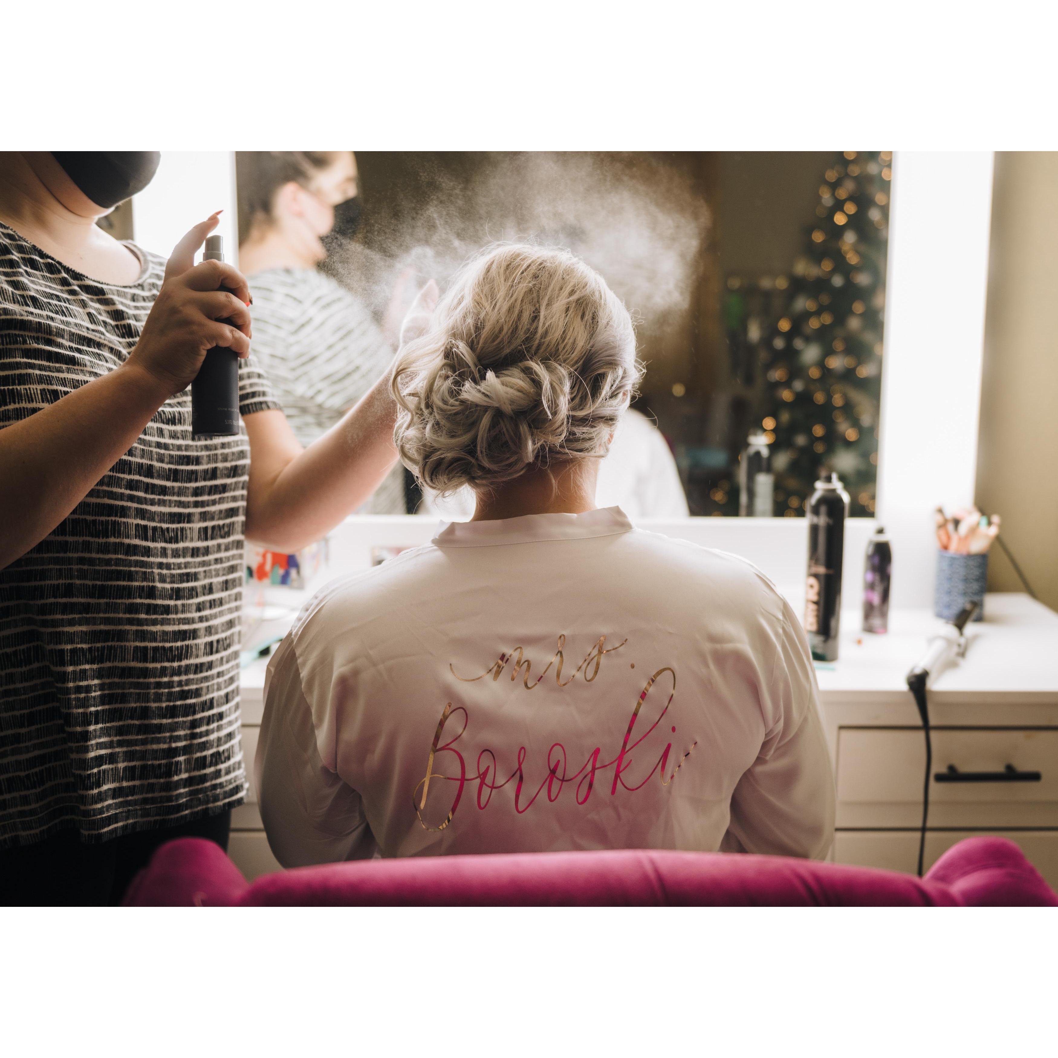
Q1. Would you say the brush holder cup sits under 50 centimetres away from the camera?
A1. no

Q2. Distance from camera to the spot at pixel x=720, y=661: does it exceed 40 centimetres?
A2. yes

Q3. Find the distance between the black face mask at x=109, y=173 and the camera. Report lengths in cm. Digits only.
A3. 81.5

Q4. What distance is the aerosol spray can at x=215, y=379 from the camera at? Report lengths in cm. Digits only.
A4. 79.2

Q5. From the black face mask at x=109, y=173, how far is the brush holder cup at x=960, y=584? Report lengths in cm. Digits only.
A5. 114.3

